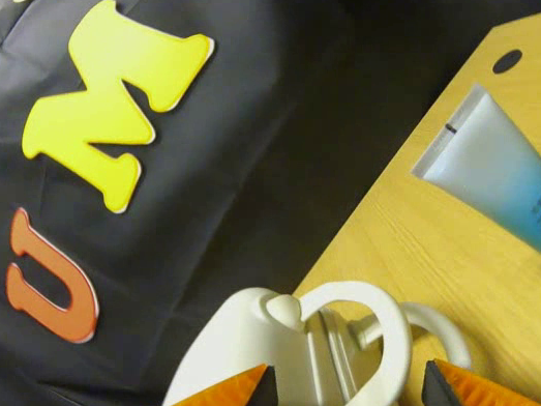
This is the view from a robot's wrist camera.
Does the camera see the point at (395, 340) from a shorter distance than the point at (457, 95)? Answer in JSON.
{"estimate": true}
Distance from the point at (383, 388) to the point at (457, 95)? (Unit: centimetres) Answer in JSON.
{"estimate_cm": 44.3}
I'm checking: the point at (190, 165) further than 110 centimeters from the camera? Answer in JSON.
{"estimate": false}
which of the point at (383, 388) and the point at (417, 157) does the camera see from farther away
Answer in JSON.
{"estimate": "point at (417, 157)"}
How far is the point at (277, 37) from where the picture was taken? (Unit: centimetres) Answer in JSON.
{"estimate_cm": 43.5}
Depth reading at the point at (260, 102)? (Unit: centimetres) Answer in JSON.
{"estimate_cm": 46.6}
